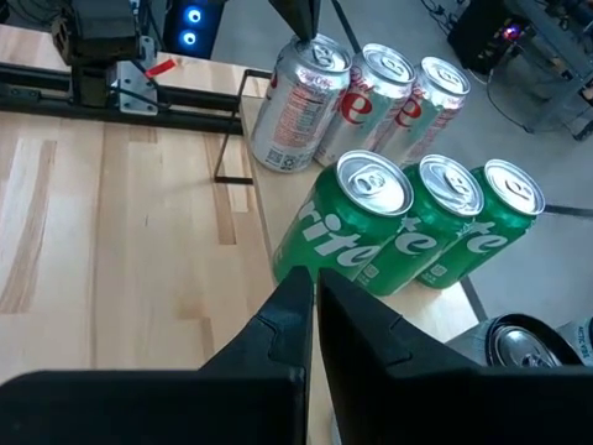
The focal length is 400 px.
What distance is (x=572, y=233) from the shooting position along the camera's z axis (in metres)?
2.31

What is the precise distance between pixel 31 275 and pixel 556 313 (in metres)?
2.11

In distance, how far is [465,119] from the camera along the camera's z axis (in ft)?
8.75

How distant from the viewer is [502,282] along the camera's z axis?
73.69 inches

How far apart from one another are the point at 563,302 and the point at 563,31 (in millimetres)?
1865

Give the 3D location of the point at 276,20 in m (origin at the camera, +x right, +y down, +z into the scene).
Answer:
(-0.133, -1.296, 2.545)

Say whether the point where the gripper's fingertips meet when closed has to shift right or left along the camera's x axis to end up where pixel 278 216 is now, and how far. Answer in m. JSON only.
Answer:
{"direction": "left", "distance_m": 0.024}

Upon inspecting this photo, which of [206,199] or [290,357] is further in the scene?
[206,199]

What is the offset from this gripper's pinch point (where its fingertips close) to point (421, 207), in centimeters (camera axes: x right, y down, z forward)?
(7.8, -2.8, 16.7)

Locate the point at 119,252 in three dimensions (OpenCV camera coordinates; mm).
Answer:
(-203, 34, 452)

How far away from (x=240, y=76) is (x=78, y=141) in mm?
319

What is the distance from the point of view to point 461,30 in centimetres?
316.3

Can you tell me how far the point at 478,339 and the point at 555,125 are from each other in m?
3.44

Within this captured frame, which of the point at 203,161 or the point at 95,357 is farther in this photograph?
the point at 203,161

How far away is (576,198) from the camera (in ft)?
8.36

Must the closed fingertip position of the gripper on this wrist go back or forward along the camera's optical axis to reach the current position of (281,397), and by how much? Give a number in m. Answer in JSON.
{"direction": "back", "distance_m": 0.074}

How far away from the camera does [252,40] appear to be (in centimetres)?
231.1

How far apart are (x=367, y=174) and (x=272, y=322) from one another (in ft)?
0.65

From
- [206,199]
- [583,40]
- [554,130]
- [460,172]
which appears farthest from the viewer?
[554,130]

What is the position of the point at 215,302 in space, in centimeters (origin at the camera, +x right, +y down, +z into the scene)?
(-9.3, 9.1, 45.9)

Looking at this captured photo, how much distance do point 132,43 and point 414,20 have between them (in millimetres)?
3454

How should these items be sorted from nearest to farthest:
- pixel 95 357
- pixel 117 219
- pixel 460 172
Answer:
pixel 460 172
pixel 95 357
pixel 117 219

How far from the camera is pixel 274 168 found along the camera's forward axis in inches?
15.76

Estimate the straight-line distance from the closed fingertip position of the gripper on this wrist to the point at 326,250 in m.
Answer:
0.16

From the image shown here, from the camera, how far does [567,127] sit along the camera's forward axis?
3.09m

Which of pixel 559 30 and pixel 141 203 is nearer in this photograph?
pixel 141 203

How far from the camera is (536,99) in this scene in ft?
10.06
